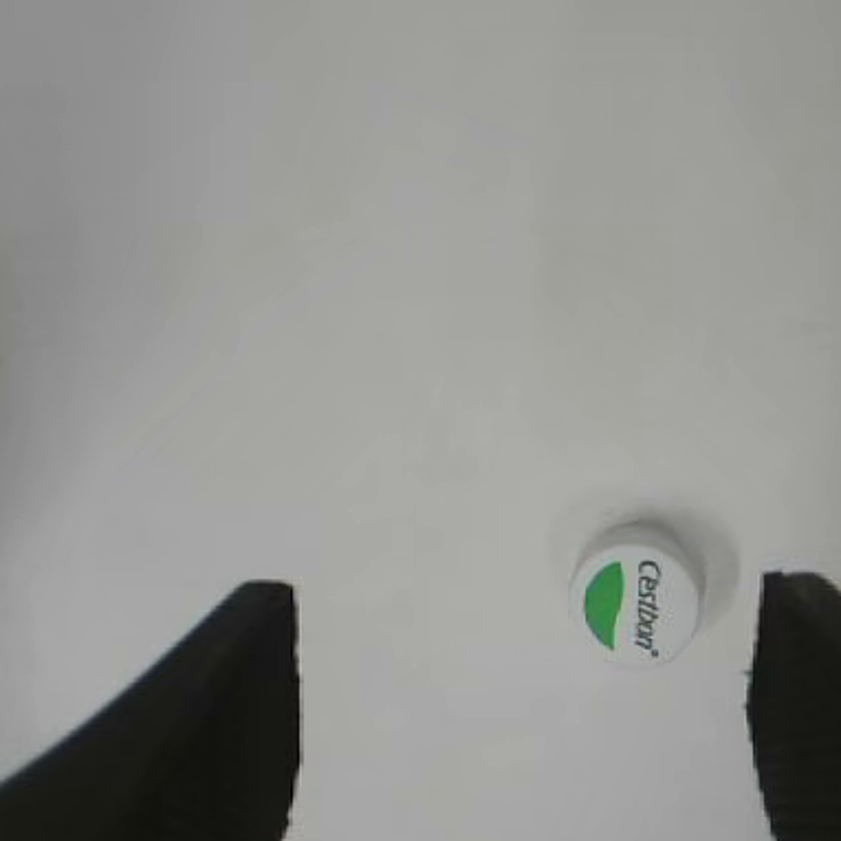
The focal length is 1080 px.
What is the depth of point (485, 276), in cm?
23.8
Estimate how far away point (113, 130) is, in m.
0.24
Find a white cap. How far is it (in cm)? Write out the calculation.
Position in the image: (637, 591)
Edge pixels: (637, 525), (637, 665)
Apparent size = 665 − 525 = 140 px
Physical size ≈ 3.1 cm
Distance = focal length × physical size / apparent size = 1080 × 3.1 / 140 = 23.9 cm
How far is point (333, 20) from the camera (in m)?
0.23
